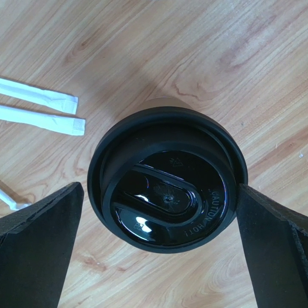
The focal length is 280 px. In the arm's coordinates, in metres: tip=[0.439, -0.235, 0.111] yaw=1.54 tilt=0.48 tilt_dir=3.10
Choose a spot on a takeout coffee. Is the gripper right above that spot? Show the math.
Takeout coffee: pixel (165, 186)
Going straight down, the gripper lands at: (158, 192)
Gap right in the picture ≈ 0.003 m
Gap up in the picture ≈ 0.007 m
Picture right, in the arm's axes = (cos(yaw), sin(yaw)) = (cos(1.54), sin(1.54)) = (0.031, 1.000)
Picture up, in the arm's axes = (-sin(yaw), cos(yaw)) = (-1.000, 0.031)
Move = gap right × picture right + gap up × picture up = 0.003 × (0.031, 1.000) + 0.007 × (-1.000, 0.031) = (-0.007, 0.003) m
Target = tip + move = (0.439, -0.235) + (-0.007, 0.003) = (0.432, -0.232) m
Distance to move = √((-0.007)² + 0.003²) = 0.008 m
Lined up (within 0.02 m)? 0.008 < 0.02, so yes
